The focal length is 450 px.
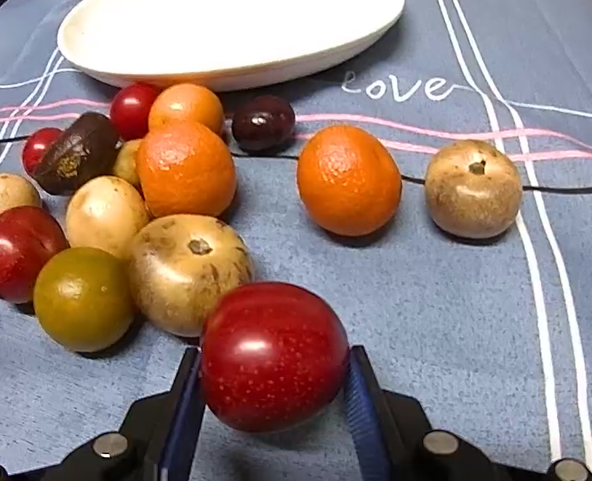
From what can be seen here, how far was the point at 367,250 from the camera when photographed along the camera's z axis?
17.9 cm

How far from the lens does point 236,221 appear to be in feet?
0.625

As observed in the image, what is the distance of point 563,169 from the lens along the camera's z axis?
0.190 meters

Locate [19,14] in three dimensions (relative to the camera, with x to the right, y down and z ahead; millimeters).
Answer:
(-310, -259, 388)

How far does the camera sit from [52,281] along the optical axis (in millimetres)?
136

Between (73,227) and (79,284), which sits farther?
(73,227)

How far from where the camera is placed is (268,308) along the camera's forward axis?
0.101 metres

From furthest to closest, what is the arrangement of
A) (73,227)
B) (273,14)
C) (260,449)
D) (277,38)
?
(273,14)
(277,38)
(73,227)
(260,449)

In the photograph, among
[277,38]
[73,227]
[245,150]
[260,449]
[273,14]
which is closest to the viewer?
[260,449]

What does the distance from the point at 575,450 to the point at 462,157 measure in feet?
0.401

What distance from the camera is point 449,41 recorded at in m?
0.278

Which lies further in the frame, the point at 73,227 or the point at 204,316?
the point at 73,227

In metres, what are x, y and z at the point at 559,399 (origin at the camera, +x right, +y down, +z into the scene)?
(0.093, 0.055, 0.130)

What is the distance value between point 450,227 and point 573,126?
0.120 m

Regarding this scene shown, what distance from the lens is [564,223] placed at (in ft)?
0.578

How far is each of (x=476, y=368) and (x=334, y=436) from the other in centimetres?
5.5

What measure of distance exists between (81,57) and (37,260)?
180 mm

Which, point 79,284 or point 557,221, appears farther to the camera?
point 557,221

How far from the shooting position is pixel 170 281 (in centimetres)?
13.7

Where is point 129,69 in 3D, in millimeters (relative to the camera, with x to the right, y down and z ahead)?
(-88, -92, 214)

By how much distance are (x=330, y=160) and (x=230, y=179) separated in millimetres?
42

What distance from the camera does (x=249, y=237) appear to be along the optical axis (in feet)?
0.606

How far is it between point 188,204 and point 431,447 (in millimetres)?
125
